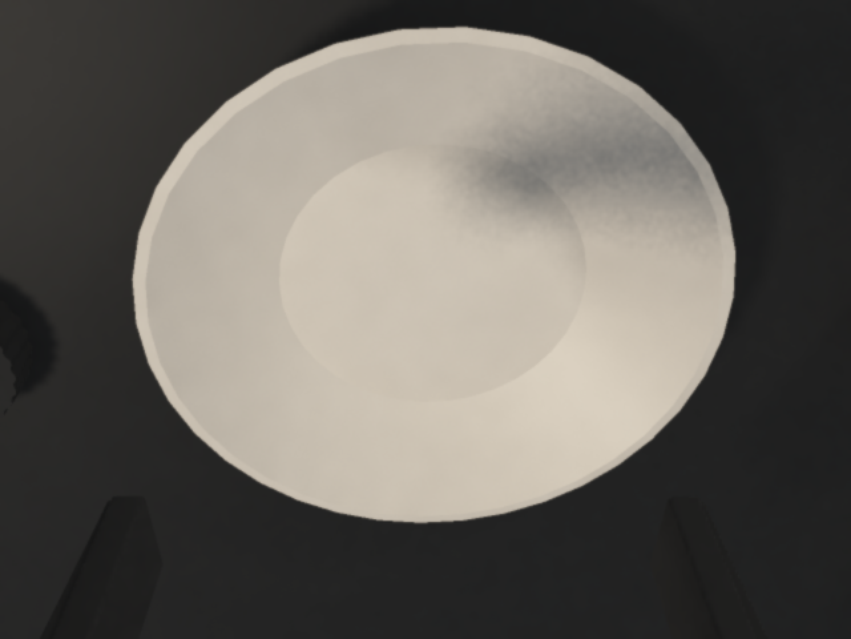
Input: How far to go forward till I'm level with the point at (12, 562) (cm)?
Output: About 10.1 cm along the axis.
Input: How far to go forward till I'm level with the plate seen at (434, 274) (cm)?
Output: About 9.7 cm along the axis.
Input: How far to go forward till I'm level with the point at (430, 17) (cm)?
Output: About 9.9 cm along the axis.
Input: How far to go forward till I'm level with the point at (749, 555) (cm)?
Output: About 11.0 cm along the axis.
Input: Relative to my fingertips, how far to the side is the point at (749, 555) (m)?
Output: Close to 0.132 m right.
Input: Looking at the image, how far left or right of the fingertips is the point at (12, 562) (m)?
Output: 0.150 m left, approximately.
